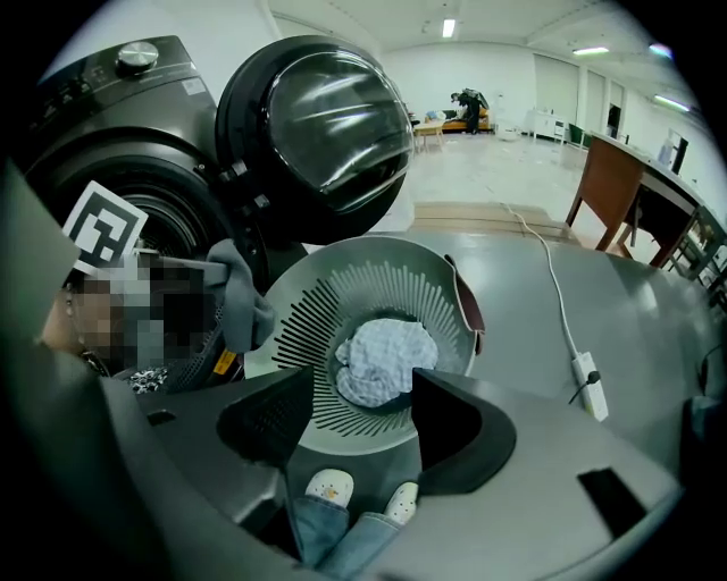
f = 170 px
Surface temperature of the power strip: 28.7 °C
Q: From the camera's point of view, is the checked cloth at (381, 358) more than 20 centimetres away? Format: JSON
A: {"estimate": true}
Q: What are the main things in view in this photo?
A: A dark front-loading laundry machine, a slotted basket with cloth in it, a power strip with a white cord, a brown desk and a person's feet in white shoes are in view.
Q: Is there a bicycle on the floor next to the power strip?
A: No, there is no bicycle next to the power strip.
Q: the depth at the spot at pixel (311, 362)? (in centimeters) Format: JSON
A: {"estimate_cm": 39.5}
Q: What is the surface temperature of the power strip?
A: The surface temperature of the power strip is 28.7 °C.
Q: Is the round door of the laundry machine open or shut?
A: Open
